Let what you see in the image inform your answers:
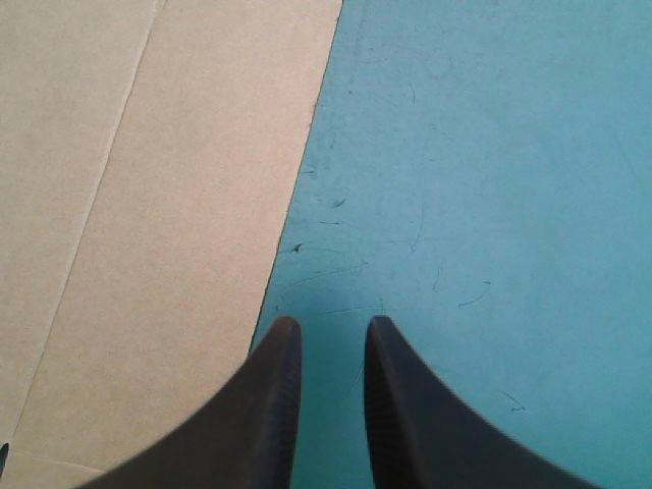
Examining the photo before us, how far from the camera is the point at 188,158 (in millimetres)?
268

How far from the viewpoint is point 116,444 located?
24.5cm

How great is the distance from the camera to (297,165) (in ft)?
0.89

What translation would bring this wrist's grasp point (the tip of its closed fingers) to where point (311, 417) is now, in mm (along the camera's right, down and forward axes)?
(-8, 66, 130)

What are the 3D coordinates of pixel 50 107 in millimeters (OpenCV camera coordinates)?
(-145, -60, 268)

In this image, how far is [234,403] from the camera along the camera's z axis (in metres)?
0.08

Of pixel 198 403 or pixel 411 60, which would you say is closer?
pixel 198 403

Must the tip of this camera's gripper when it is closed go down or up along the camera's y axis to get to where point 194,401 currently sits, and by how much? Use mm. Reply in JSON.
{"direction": "down", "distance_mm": 57}

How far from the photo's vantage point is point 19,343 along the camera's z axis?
0.817 feet

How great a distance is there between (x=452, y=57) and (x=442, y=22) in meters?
0.02

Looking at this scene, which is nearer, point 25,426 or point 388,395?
point 388,395

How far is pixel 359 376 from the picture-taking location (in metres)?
0.26

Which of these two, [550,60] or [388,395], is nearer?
[388,395]

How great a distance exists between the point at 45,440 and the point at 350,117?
0.22 metres

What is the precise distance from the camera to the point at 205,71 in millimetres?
276

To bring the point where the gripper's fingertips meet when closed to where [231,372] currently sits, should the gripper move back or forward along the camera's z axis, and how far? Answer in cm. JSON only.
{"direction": "forward", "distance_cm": 12.9}

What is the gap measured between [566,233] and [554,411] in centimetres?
9.2

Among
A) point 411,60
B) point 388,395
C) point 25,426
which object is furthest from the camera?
point 411,60

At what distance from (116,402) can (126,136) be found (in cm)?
13.5

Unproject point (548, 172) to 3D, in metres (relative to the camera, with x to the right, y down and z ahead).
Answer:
(0.122, -0.026, 0.277)

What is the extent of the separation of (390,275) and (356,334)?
0.117 feet

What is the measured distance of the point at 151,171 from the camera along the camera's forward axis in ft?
0.87

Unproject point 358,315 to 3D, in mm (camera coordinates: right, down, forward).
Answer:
(17, 49, 261)

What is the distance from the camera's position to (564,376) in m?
0.26

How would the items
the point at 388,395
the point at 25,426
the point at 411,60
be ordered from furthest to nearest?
the point at 411,60
the point at 25,426
the point at 388,395

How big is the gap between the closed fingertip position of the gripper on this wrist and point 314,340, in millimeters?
139
